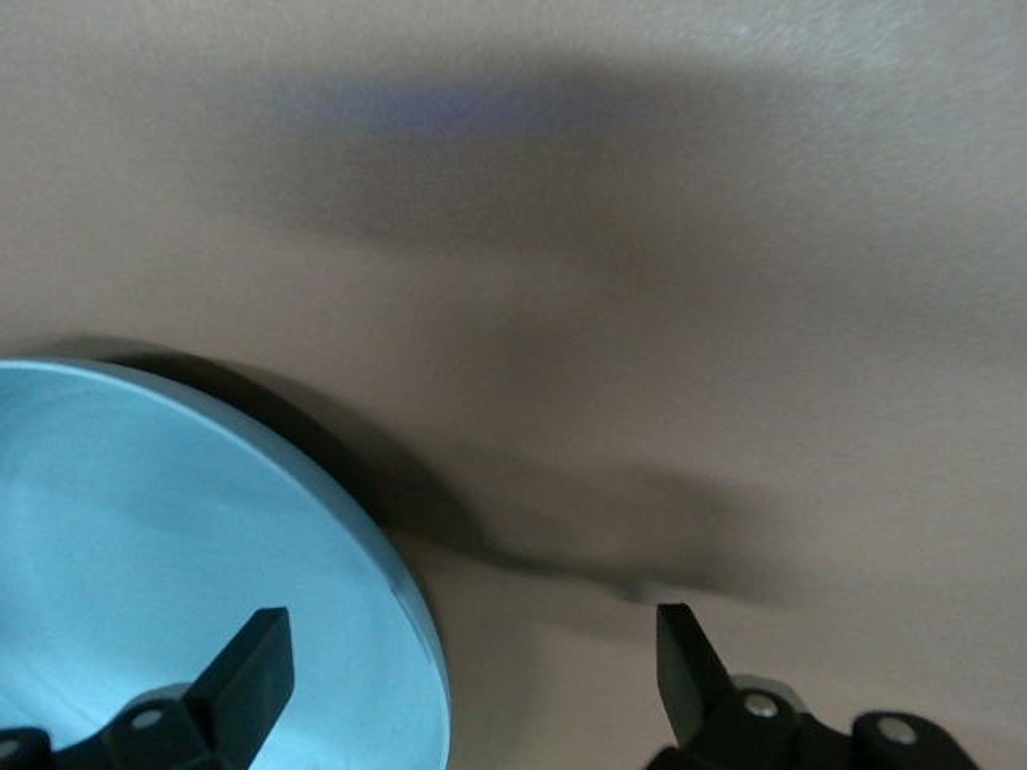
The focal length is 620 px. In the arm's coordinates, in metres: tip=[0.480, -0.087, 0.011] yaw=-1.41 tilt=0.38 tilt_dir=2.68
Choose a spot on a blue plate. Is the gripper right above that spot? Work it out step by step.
Blue plate: pixel (162, 517)
Going straight down, the gripper lands at: (492, 571)
Offset right in the picture ≈ -0.108 m
Offset up in the picture ≈ 0.004 m
Picture right, in the arm's axes = (cos(yaw), sin(yaw)) = (cos(-1.41), sin(-1.41)) = (0.160, -0.987)
Picture up, in the arm's axes = (-sin(yaw), cos(yaw)) = (0.987, 0.160)
Move = offset right × picture right + offset up × picture up = -0.108 × (0.160, -0.987) + 0.004 × (0.987, 0.160) = (-0.013, 0.107) m
New position = tip + move = (0.480, -0.087) + (-0.013, 0.107) = (0.467, 0.020) m
Distance to move = √((-0.013)² + 0.107²) = 0.108 m
Lined up (within 0.02 m)? 0.108 ≥ 0.02, so no
